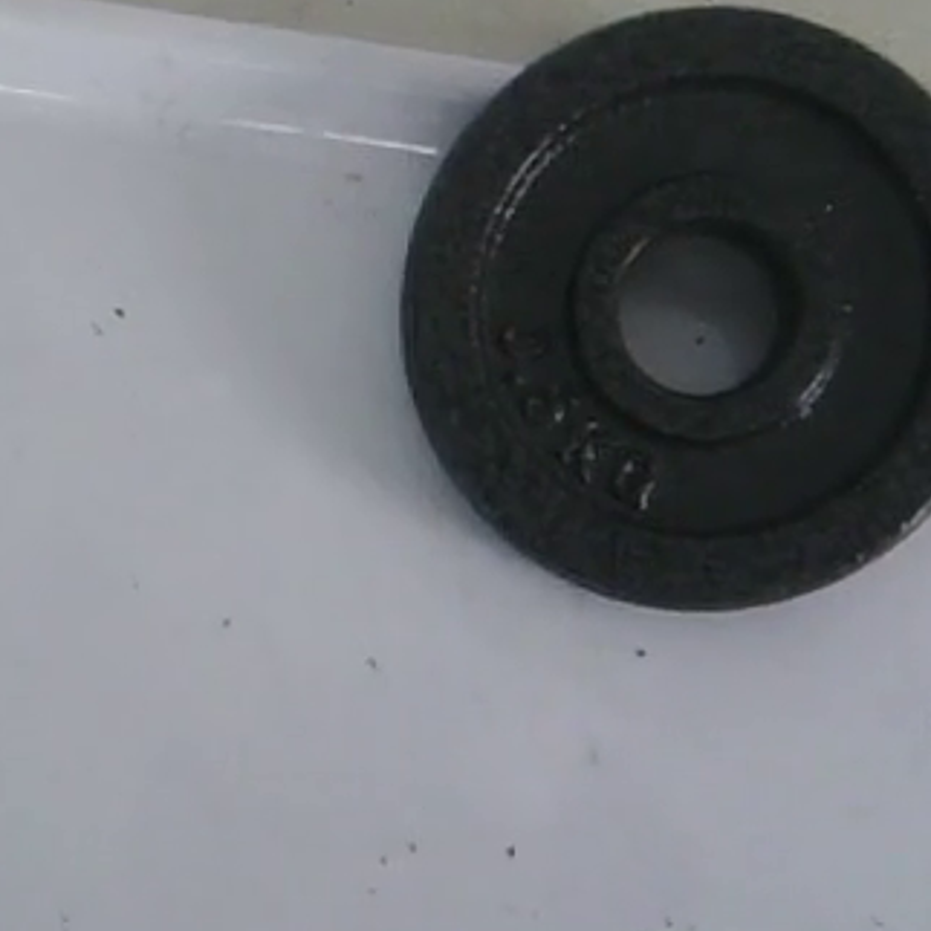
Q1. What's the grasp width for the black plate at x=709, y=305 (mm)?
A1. 89 millimeters

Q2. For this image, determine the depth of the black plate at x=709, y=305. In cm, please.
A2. 22.0 centimeters

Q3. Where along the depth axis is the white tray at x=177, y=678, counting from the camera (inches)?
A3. 9.0 inches

